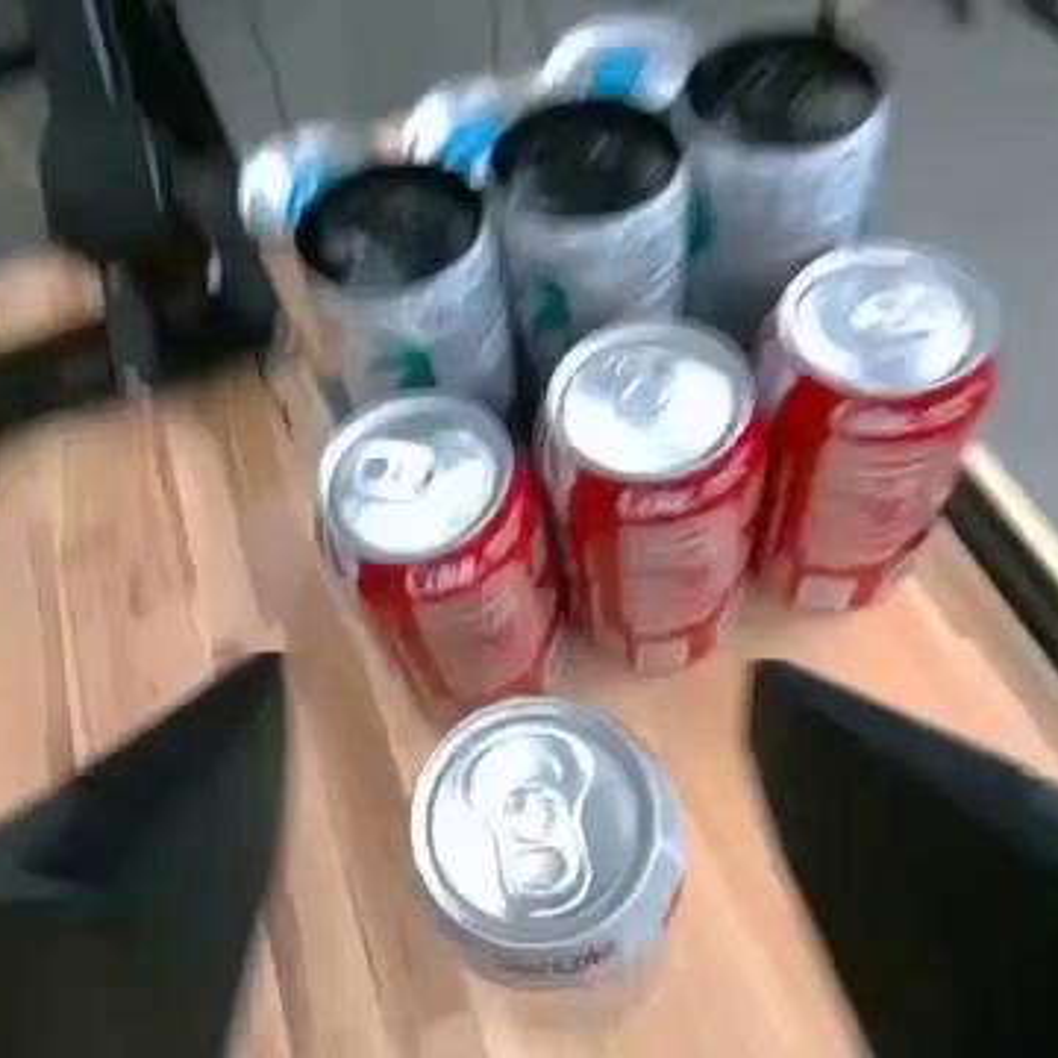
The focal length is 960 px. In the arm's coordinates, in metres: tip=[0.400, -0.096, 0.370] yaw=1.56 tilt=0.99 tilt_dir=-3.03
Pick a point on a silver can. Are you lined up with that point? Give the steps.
Silver can: pixel (545, 833)
Spot straight below the gripper: (605, 923)
Error right in the picture ≈ -0.011 m
Error up in the picture ≈ 0.020 m
Picture right, in the arm's axes = (cos(yaw), sin(yaw)) = (cos(1.56), sin(1.56)) = (0.011, 1.000)
Picture up, in the arm's axes = (-sin(yaw), cos(yaw)) = (-1.000, 0.011)
Move = error right * picture right + error up * picture up = -0.011 * (0.011, 1.000) + 0.020 * (-1.000, 0.011) = (-0.020, -0.011) m
New position = tip + move = (0.400, -0.096) + (-0.020, -0.011) = (0.380, -0.107) m
Distance to move = sqrt((-0.020)^2 + (-0.011)^2) = 0.023 m
Lined up (within 0.02 m)? 0.023 >= 0.02, so no
